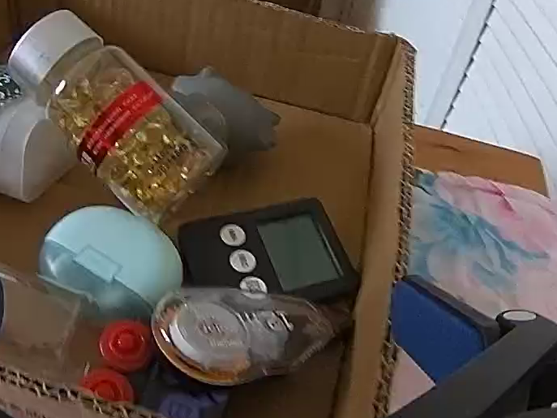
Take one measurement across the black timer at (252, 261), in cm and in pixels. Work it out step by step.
Real size ≈ 6.9 cm
Edges: (186, 274), (341, 245)
Apparent size = √((341 − 186)² + (274 − 245)²) = 158 px
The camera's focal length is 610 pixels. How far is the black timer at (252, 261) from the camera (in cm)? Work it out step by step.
Depth = focal length × real size ÷ apparent size = 610 × 6.9 ÷ 158 = 26.6 cm
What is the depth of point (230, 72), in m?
0.362
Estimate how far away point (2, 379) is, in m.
0.149
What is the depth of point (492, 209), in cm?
32.3
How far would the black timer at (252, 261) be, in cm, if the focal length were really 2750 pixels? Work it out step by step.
Depth = focal length × real size ÷ apparent size = 2750 × 6.9 ÷ 158 = 120.1 cm
